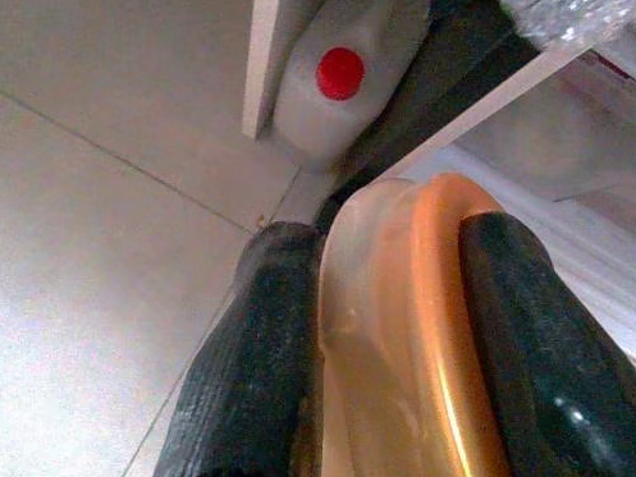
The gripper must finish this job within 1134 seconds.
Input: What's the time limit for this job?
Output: 1134 seconds
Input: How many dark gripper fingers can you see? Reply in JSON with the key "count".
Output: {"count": 2}
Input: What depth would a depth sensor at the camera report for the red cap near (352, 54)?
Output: 0.442m
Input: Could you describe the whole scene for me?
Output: Two dark gripper fingers hold a smooth object that is partly orange and partly pale and translucent. Beyond it, a whitish jug with a red cap sits beside white panels, and there is a pale tiled floor on the left.
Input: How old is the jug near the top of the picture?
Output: Can't tell from the photo.
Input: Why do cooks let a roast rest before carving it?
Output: Resting helps the meat keep more of its juices when it is cut.
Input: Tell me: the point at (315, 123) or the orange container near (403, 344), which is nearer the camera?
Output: The orange container near (403, 344)
